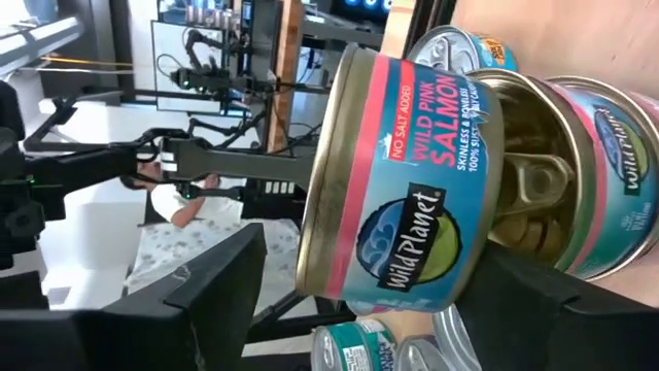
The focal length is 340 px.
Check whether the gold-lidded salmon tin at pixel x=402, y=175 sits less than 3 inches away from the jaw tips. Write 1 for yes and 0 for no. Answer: 1
